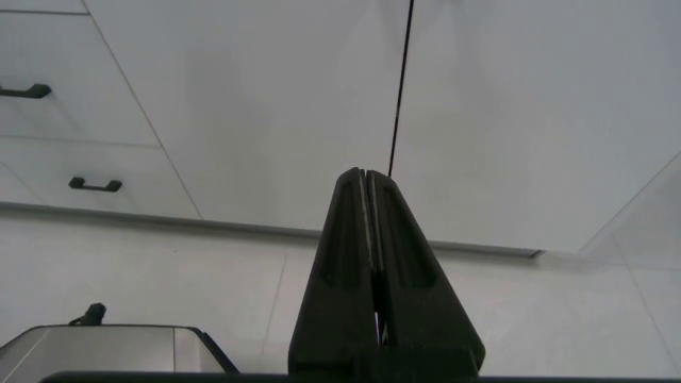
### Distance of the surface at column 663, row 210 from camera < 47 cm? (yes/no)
No

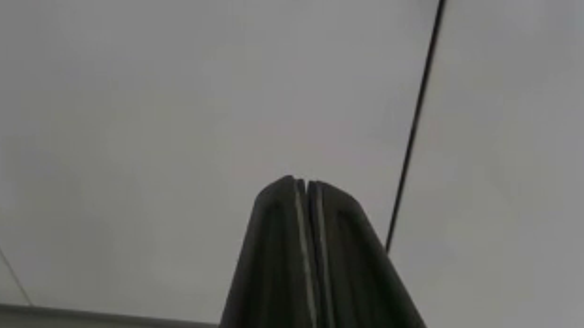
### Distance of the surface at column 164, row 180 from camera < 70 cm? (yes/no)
Yes

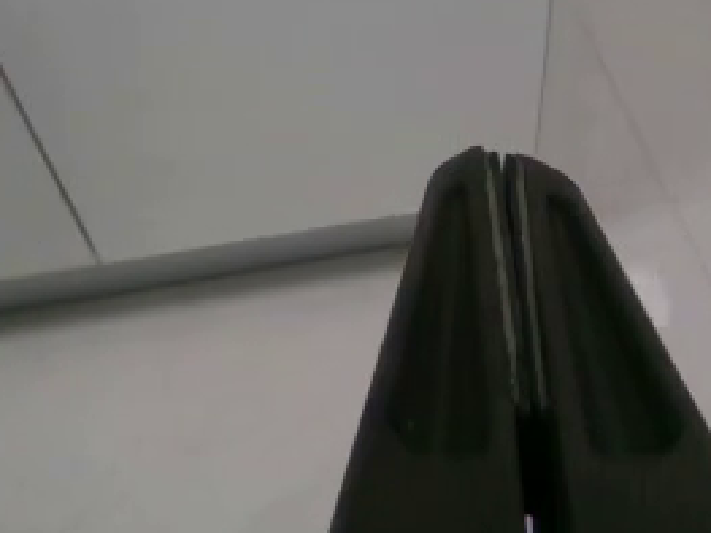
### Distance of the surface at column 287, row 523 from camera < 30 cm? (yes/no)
No

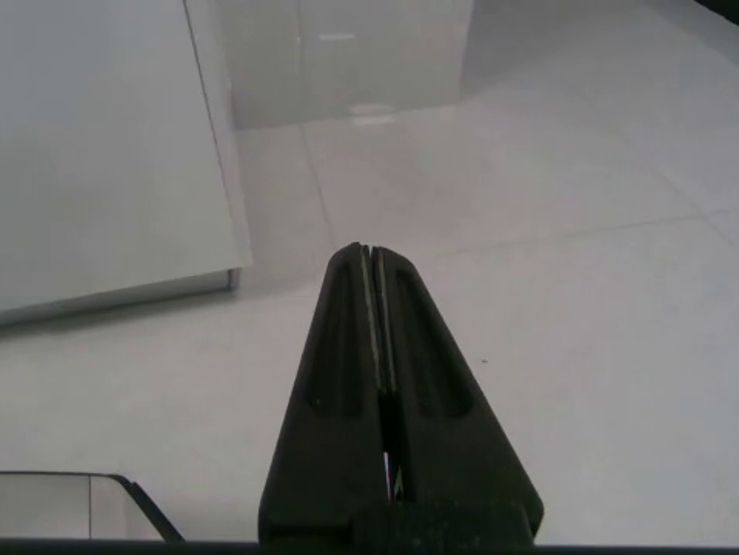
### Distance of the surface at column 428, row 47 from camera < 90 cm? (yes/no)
No

